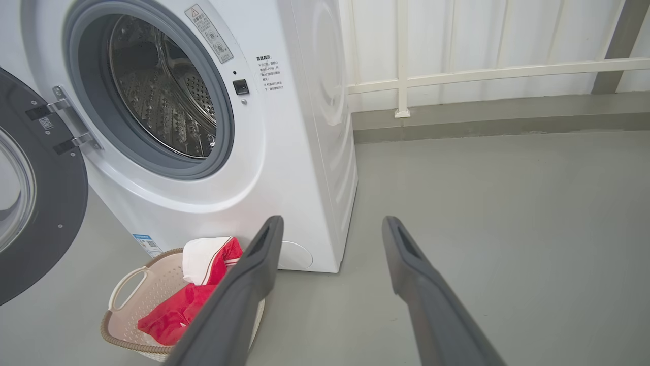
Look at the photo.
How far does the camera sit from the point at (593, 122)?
Somewhere near 86 centimetres.
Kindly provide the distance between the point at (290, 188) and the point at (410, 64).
approx 88 centimetres
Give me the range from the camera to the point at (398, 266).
It's roughly 8 centimetres from the lens.
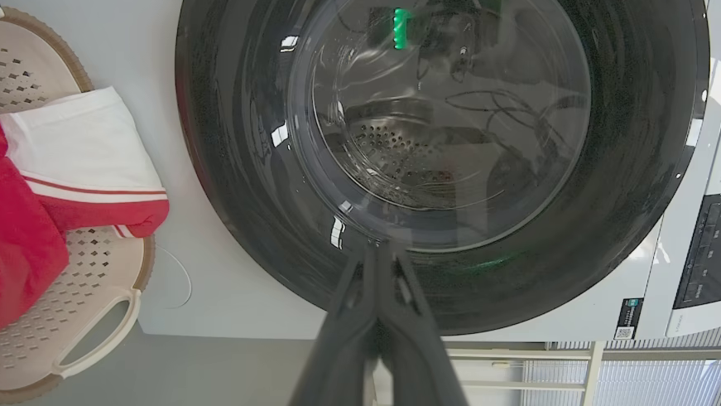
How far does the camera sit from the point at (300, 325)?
Somewhere near 53 centimetres.
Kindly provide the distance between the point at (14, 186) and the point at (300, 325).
approx 33 centimetres
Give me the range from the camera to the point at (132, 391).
It's roughly 60 centimetres from the lens.
